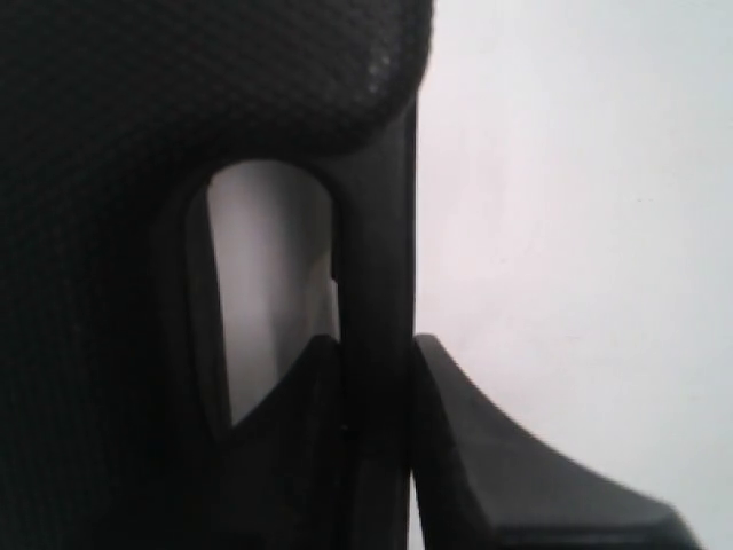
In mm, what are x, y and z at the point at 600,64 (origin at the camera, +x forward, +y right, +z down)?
(141, 58, -46)

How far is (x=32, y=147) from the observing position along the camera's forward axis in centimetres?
7.7

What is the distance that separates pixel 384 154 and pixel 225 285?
0.218 feet

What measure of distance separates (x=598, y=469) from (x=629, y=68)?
0.412 feet

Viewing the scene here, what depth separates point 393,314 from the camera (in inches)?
3.99

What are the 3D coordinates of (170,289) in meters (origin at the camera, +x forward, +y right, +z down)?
(0.093, -0.032, 0.006)

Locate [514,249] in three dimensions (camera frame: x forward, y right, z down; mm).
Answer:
(153, 41, -1)

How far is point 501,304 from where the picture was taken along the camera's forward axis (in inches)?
6.23

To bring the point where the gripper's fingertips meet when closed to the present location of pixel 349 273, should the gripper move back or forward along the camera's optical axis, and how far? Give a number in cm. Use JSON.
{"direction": "back", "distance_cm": 2.2}

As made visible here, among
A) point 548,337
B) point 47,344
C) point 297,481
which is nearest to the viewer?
point 297,481

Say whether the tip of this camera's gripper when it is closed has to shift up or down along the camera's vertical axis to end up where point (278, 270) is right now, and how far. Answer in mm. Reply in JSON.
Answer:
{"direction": "up", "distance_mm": 29}

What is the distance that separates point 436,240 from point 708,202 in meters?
0.080

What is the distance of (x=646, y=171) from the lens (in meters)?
0.154

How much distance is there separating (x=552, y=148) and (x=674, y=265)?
55mm

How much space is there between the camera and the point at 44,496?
0.306 feet

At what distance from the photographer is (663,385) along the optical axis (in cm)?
18.1

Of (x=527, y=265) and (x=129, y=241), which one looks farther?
(x=527, y=265)

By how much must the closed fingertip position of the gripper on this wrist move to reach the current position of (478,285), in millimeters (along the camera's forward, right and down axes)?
(35, 29, -24)

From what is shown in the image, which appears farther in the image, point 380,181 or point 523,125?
point 523,125

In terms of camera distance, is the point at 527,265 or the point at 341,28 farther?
the point at 527,265

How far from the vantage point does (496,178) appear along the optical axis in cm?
14.5

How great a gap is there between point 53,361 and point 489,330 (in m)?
0.111

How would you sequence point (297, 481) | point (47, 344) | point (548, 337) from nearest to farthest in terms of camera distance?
point (297, 481) → point (47, 344) → point (548, 337)

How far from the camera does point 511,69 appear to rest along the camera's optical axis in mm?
137

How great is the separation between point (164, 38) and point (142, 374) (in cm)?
5.2

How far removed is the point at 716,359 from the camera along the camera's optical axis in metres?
0.182

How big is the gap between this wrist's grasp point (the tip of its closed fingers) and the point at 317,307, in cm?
3.6
